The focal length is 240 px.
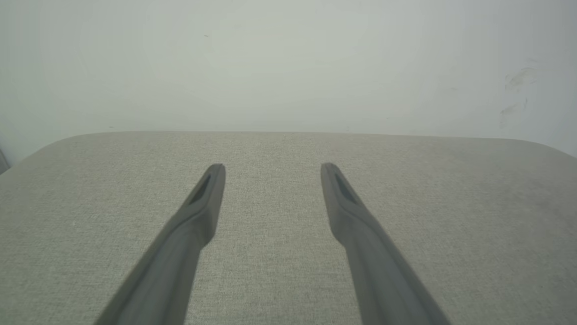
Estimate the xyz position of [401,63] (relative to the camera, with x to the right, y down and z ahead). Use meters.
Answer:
(0.284, -0.250, 0.603)

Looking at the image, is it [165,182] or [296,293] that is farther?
[165,182]

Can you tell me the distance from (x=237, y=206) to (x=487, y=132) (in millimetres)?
813

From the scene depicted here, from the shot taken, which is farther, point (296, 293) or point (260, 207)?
point (260, 207)

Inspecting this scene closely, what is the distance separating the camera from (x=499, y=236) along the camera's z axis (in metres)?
0.27

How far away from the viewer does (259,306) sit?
7.68 inches

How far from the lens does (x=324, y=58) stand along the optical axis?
0.58 m

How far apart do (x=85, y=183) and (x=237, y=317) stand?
0.27 meters

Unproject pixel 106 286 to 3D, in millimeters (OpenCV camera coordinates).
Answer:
(-151, 103, 195)

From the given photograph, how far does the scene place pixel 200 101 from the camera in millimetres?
603

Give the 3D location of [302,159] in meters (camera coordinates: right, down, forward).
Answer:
(0.022, -0.006, 0.385)

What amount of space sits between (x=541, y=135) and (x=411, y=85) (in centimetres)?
51.7

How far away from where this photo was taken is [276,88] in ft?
1.99

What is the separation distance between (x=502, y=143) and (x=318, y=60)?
43.7cm

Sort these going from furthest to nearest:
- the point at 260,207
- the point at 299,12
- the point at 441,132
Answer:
the point at 441,132 → the point at 299,12 → the point at 260,207

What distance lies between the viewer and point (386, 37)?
1.865ft

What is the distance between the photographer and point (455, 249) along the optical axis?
0.25 m

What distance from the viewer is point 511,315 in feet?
0.67

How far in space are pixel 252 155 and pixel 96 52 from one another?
18.69 inches

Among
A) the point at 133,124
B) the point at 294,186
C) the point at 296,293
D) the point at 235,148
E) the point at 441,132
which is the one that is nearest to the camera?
the point at 296,293

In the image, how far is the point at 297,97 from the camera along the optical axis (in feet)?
2.04

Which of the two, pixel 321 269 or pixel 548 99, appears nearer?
pixel 321 269

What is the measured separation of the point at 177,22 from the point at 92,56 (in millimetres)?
220
